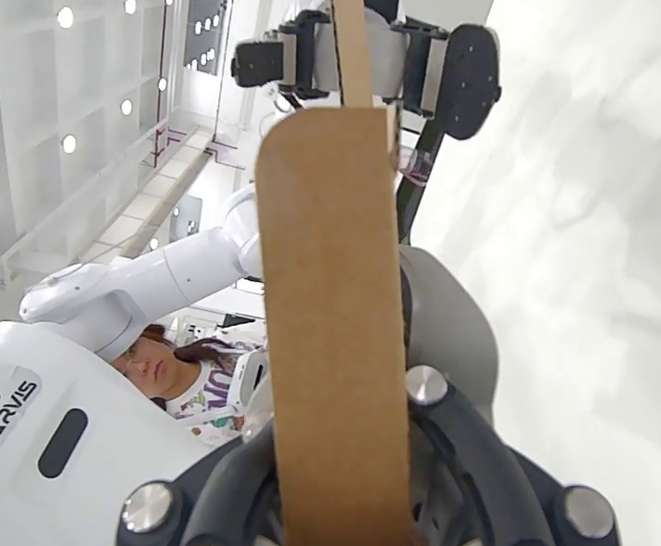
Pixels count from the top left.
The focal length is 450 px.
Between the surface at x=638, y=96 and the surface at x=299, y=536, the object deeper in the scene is the surface at x=638, y=96.
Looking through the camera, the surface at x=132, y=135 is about 659cm away.
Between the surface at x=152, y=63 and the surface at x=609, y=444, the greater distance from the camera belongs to the surface at x=152, y=63.
